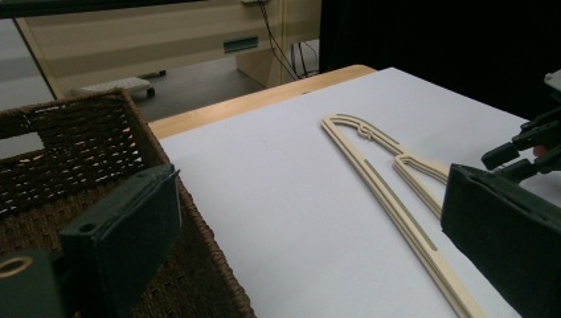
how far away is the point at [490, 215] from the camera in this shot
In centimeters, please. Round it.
That's 7 centimeters.

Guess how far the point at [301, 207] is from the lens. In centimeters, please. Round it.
35 centimeters.

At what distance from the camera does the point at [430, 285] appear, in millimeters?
Around 274 millimeters.

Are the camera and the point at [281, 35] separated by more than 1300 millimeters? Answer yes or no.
yes

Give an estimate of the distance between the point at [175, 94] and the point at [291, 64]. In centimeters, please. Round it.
It comes to 79 centimeters.

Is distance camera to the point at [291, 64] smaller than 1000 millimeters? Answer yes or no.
no

